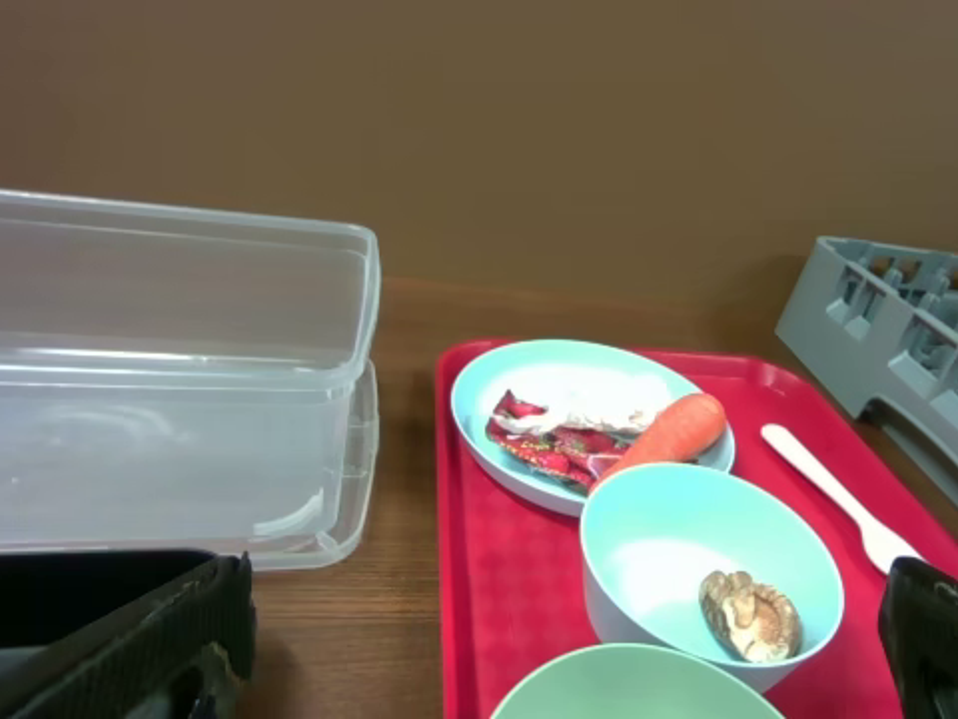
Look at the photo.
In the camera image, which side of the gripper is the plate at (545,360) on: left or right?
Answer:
Left
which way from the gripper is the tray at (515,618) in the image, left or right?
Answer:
Left
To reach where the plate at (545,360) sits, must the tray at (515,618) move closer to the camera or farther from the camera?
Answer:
Farther
